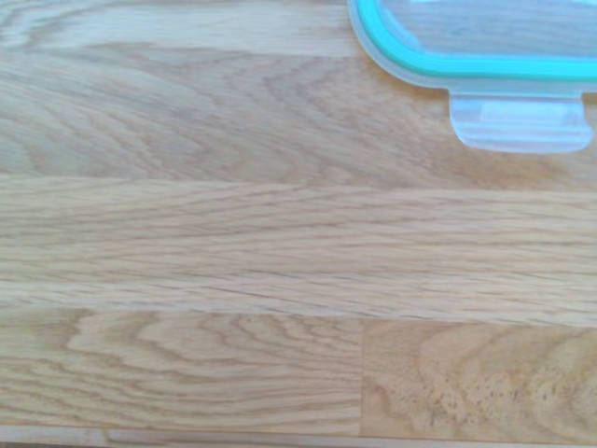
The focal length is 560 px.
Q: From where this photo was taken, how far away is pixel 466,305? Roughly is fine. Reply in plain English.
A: The camera is 21 cm from pixel 466,305.
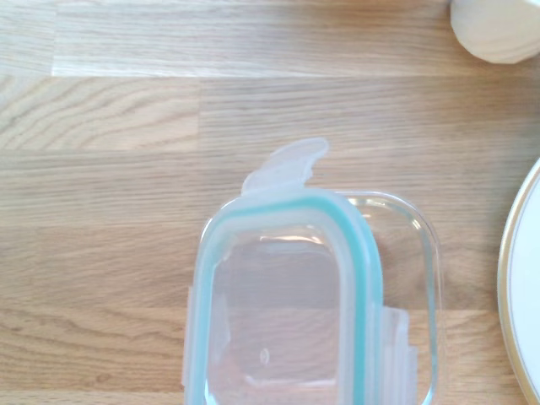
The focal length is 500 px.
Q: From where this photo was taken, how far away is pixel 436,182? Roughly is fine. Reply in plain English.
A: The camera is 33 cm from pixel 436,182.
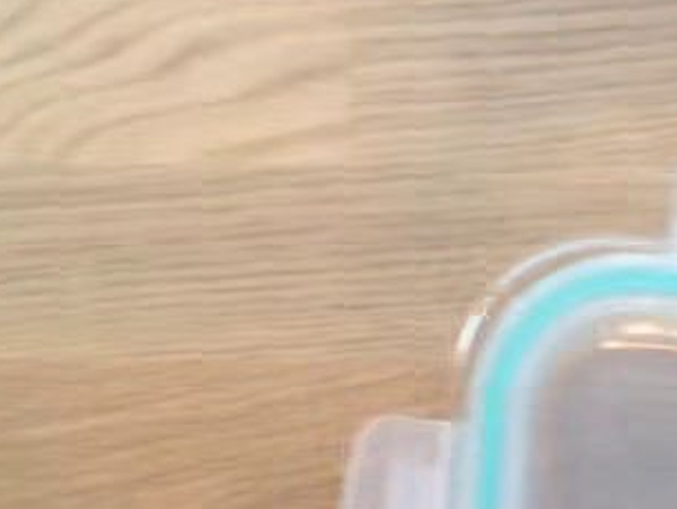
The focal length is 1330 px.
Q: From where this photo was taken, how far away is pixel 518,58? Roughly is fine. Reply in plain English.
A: The camera is 34 cm from pixel 518,58.
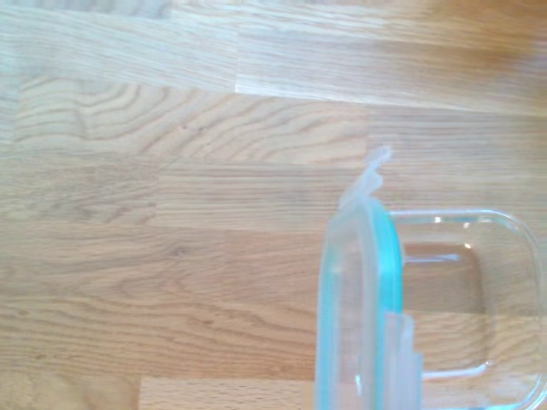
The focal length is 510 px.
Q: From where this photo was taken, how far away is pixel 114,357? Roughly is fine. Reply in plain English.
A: The camera is 35 cm from pixel 114,357.
